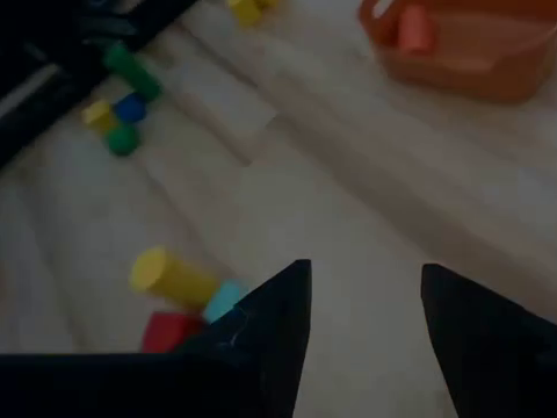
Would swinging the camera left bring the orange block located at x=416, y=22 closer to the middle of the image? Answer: no
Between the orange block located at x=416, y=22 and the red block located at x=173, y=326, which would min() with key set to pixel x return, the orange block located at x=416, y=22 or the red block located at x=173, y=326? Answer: the red block
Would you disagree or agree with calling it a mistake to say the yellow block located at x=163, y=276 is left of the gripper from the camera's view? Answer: disagree
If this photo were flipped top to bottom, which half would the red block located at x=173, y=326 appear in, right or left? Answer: left
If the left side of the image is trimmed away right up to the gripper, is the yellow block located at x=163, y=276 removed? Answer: yes
